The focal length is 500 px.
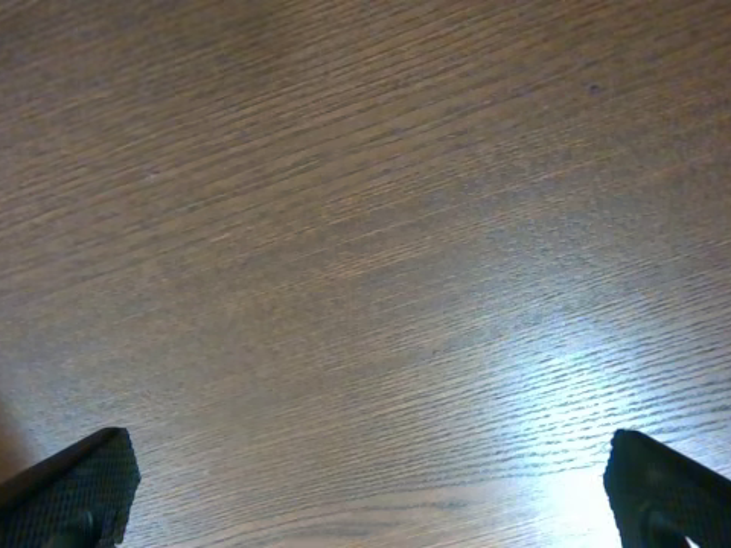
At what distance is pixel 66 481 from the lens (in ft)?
0.245

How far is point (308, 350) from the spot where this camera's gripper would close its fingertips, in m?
0.132

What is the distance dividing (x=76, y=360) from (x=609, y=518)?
272mm

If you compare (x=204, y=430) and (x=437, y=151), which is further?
(x=204, y=430)

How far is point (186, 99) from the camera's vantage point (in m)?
0.194

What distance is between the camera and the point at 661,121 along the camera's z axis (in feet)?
0.644

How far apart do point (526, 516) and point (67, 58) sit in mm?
292

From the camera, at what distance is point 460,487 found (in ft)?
0.805

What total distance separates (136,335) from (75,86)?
10.6 centimetres

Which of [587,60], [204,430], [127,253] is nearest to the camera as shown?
[587,60]

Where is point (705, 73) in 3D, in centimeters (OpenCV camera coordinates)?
(13.3, -7.9, 19.1)

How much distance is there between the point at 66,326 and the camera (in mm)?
220

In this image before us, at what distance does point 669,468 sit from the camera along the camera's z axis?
0.249ft

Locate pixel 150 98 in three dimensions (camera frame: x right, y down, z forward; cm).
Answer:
(-8.5, -6.9, 19.3)

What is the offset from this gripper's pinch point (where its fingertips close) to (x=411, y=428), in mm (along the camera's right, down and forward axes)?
(22, 39, 141)

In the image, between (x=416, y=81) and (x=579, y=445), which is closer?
(x=416, y=81)

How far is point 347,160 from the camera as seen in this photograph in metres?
0.200

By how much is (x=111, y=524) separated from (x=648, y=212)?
21.5cm

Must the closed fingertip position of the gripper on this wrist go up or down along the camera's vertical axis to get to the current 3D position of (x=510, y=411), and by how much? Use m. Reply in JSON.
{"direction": "down", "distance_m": 0.031}

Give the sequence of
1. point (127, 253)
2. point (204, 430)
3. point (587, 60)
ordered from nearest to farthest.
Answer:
1. point (587, 60)
2. point (127, 253)
3. point (204, 430)

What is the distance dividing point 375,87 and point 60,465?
0.164 meters

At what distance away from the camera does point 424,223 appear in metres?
0.208

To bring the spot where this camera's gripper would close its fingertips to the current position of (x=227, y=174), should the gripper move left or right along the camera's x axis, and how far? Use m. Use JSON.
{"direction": "left", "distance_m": 0.056}

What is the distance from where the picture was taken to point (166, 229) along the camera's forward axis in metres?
0.208

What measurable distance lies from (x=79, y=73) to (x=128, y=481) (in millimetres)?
166

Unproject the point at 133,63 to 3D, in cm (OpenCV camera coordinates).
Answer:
(-9.0, -8.2, 19.0)
